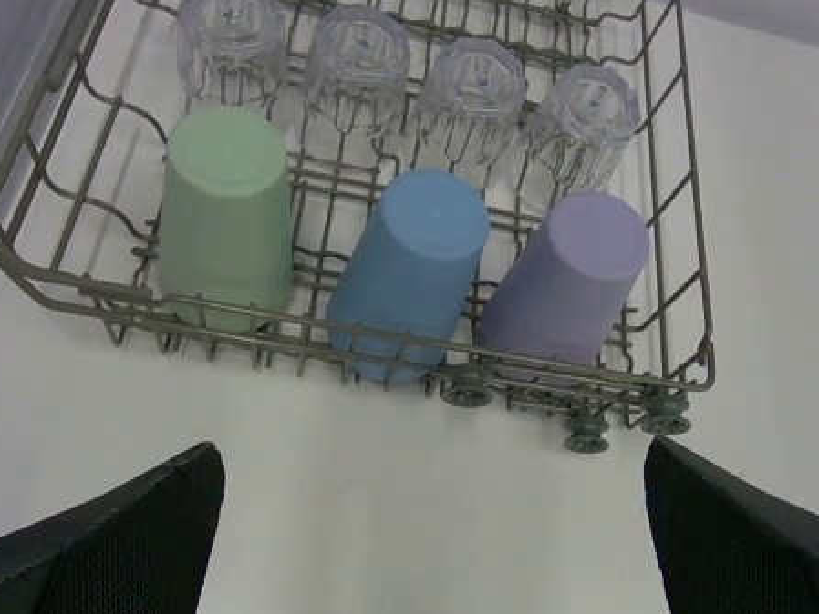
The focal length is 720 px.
If you edit the photo so the lilac cup and the green opaque plastic tumbler at (225, 235) trade places, would the green opaque plastic tumbler at (225, 235) then be on the right or left of the lilac cup?
Answer:
right
When swapping the blue opaque plastic tumbler at (411, 270) and the lilac cup, which object travels toward the left of the frame: the blue opaque plastic tumbler at (411, 270) or the lilac cup?
Answer:
the lilac cup
A tray lid slides in from the camera's right side. Which is hidden last: the green opaque plastic tumbler at (225, 235) or the blue opaque plastic tumbler at (411, 270)?
Answer:
the green opaque plastic tumbler
